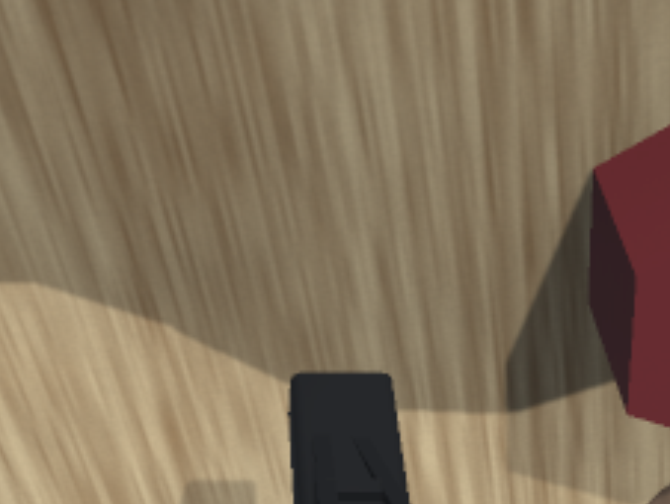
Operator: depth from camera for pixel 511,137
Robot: Approximately 6.3 in
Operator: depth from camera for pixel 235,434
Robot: Approximately 7.5 in
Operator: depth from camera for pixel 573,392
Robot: Approximately 7.4 in
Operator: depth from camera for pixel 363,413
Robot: Approximately 5.1 in
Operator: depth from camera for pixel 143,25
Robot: Approximately 5.7 in
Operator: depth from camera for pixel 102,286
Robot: Approximately 6.7 in
